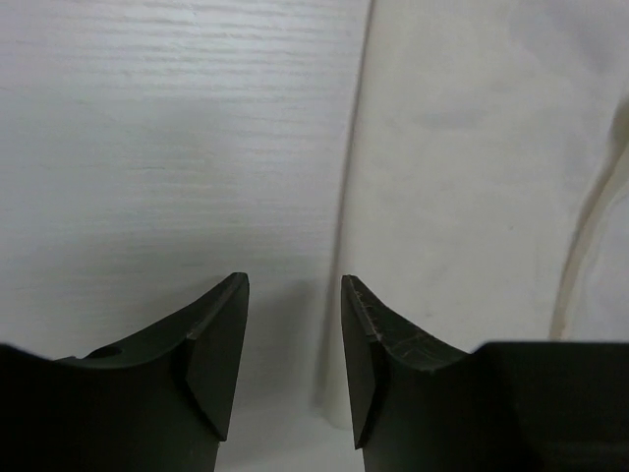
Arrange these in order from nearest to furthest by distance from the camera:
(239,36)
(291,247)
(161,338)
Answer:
1. (161,338)
2. (239,36)
3. (291,247)

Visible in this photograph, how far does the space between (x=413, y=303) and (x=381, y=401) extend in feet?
0.407

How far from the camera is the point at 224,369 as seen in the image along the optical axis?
0.115 meters

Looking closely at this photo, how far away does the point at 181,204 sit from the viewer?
151mm

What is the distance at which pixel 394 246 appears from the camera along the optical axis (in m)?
0.183

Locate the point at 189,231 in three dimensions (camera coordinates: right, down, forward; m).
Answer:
(-0.047, -0.003, 0.155)

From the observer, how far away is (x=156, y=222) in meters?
0.150

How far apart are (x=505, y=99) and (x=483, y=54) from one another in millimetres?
24

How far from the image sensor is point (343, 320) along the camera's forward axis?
15.2 cm

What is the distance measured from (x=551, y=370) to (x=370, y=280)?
0.151 meters

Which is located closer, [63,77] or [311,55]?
[63,77]

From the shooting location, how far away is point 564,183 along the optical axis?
0.204 metres

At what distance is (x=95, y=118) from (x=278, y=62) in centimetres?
7.1

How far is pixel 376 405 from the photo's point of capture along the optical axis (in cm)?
8.0

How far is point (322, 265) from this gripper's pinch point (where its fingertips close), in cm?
2.9

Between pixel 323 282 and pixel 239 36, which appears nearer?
pixel 239 36

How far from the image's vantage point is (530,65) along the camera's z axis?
182mm

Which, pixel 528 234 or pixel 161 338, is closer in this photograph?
pixel 161 338

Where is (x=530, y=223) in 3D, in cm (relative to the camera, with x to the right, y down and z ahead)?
(11.9, -0.8, 20.3)

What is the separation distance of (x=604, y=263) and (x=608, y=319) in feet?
0.132

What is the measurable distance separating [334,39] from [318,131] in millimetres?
36

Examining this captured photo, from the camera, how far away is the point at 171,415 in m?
0.072

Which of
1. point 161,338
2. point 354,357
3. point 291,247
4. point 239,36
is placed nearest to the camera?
point 161,338

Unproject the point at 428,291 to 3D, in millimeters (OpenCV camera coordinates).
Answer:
(62, 26, 195)

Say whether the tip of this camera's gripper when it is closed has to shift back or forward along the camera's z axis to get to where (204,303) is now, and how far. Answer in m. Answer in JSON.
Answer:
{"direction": "back", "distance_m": 0.040}

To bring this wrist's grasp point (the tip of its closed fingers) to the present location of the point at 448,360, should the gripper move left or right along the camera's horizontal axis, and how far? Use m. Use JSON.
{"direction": "right", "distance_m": 0.031}

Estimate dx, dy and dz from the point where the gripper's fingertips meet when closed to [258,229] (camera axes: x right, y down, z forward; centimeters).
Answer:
(-1.5, -2.1, 1.3)
